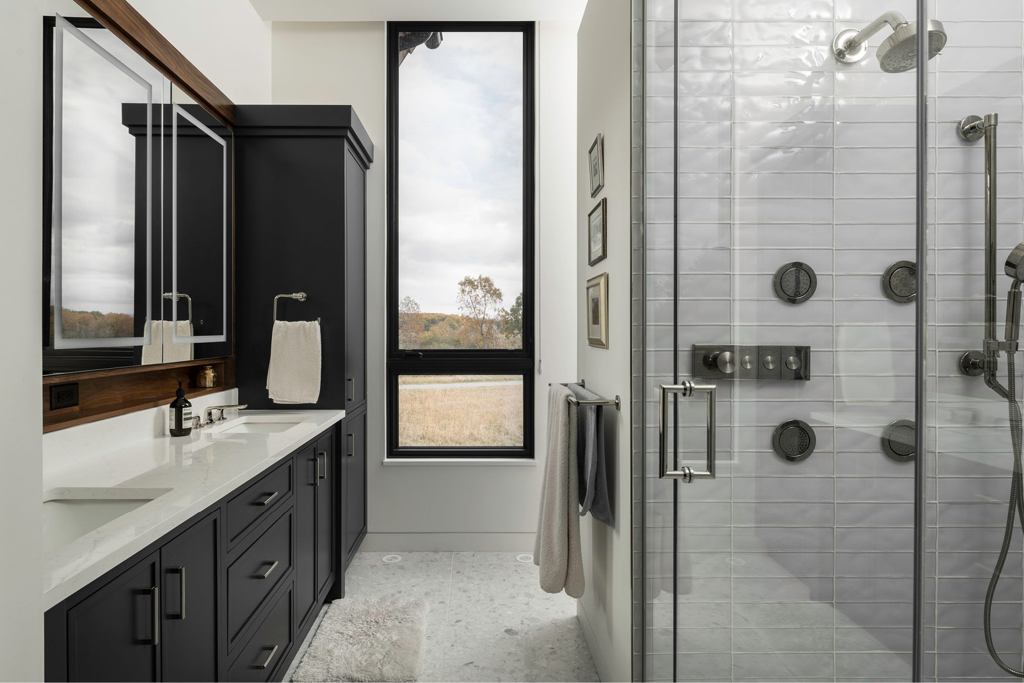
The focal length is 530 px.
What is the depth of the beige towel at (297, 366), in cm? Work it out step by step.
Opposite edges: (293, 321), (293, 403)
Real span ≈ 36.7 cm
Apparent span = 403 - 321 = 82 px
Distance = focal length × real span / apparent span = 530 × 36.7 / 82 = 237.2 cm
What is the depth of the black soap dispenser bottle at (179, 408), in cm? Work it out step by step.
Opposite edges: (181, 381), (180, 436)
Real span ≈ 19.8 cm
Apparent span = √((181 - 180)² + (436 - 381)²) = 55 px
Distance = focal length × real span / apparent span = 530 × 19.8 / 55 = 190.8 cm
